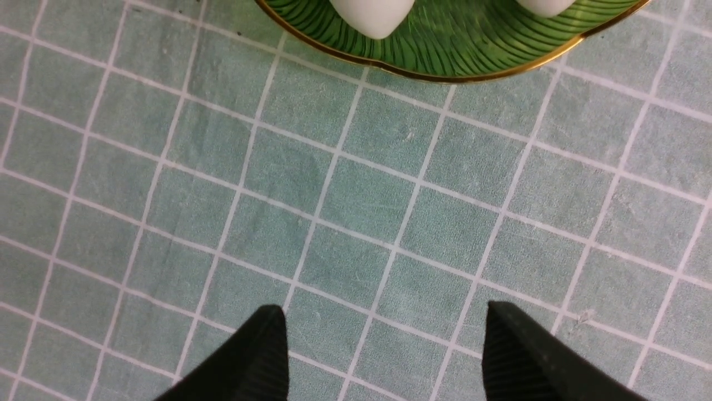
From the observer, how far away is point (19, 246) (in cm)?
31.3

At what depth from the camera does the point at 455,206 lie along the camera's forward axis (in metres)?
0.28

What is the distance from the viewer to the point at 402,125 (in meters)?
0.28

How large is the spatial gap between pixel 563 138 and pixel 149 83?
23.8 centimetres

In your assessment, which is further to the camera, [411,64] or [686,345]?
[686,345]

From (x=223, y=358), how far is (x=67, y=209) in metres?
0.27

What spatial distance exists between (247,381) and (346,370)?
0.709 ft

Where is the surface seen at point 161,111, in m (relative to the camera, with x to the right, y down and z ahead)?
(-0.121, -0.057, 0.297)

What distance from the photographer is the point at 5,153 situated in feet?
1.01

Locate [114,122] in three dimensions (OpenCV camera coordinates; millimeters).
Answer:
(-149, -52, 301)

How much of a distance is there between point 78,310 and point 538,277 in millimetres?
276

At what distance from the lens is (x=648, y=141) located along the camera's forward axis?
0.27 metres

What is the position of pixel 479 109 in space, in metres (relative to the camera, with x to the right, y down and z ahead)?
(0.062, -0.055, 0.279)

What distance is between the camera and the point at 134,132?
300 millimetres

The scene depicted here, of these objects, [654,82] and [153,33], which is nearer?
[654,82]

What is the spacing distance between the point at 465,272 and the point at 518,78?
0.11 metres

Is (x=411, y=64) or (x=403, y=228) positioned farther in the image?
(x=403, y=228)

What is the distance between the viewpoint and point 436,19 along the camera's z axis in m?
0.27

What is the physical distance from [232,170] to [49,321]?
0.498 feet

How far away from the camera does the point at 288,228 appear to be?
29.5 cm

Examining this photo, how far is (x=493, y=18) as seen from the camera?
0.875 feet
